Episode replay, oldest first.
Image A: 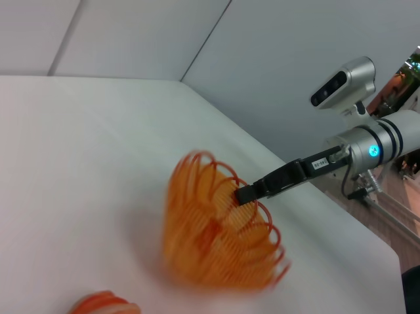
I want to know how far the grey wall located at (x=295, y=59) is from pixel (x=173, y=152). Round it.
14 inches
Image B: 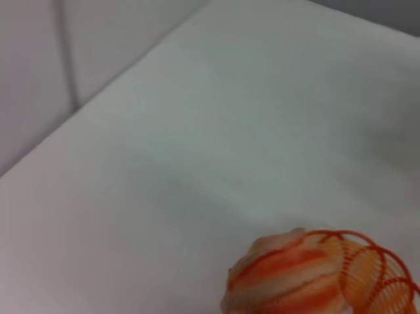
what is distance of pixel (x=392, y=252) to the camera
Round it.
14 inches
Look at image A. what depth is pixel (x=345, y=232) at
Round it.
27 inches
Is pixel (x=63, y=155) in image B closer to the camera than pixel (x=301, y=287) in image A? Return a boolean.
true
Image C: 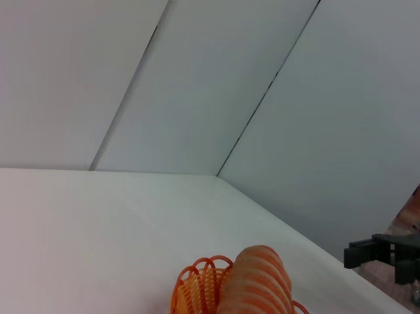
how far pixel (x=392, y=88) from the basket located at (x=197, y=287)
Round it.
23 inches
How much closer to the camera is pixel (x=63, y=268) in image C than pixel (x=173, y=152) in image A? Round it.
9 inches
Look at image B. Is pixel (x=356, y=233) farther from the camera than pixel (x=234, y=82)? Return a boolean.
false
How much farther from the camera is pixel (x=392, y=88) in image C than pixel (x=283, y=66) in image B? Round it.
9 inches
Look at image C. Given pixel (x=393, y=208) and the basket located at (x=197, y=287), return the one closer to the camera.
the basket located at (x=197, y=287)
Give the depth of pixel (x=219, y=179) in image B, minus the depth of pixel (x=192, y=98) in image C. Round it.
-10 inches
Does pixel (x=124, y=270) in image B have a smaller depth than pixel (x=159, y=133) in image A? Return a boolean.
true
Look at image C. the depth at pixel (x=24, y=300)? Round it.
11 inches
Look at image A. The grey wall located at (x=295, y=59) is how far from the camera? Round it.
31 inches
